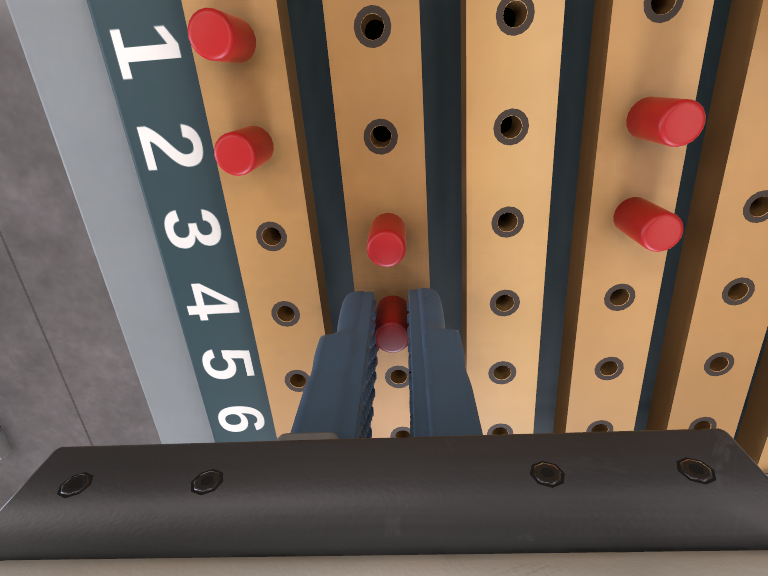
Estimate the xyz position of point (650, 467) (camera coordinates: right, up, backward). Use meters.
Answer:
(0.038, -0.026, -0.067)

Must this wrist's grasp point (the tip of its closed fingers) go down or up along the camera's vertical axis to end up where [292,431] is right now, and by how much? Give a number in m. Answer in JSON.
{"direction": "down", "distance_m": 0.021}

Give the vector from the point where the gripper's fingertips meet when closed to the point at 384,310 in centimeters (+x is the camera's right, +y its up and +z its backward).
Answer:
(-0.3, 0.2, 0.9)

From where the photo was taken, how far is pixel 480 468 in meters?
0.068

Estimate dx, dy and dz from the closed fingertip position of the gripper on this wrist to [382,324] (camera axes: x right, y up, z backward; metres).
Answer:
(-0.004, -0.002, 0.016)

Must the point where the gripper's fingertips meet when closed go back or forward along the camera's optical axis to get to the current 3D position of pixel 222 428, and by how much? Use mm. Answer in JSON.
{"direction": "forward", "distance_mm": 50}

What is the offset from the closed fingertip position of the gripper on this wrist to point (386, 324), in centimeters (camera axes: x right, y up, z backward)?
(-0.2, -0.2, 1.7)

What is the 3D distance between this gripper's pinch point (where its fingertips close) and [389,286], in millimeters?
10

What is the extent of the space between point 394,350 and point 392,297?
21 mm

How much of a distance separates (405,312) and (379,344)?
0.015 metres

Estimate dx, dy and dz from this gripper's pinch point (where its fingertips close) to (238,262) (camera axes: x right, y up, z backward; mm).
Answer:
(-59, 19, -15)

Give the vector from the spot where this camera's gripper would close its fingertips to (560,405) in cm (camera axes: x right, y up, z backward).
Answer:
(7.1, -4.0, -3.0)

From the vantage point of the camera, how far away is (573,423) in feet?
0.613

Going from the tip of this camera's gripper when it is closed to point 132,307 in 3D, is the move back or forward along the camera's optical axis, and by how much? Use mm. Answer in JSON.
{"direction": "forward", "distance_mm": 39}

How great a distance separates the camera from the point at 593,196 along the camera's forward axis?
14.9 cm

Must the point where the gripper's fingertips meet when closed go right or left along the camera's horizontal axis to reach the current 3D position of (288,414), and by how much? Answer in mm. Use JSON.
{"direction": "left", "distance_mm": 43}

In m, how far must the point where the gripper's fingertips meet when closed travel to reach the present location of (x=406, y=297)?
0.008

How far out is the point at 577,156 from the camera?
15.7 centimetres

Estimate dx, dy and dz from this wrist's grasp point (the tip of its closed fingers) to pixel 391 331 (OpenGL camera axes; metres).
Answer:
(-0.001, -0.004, 0.016)
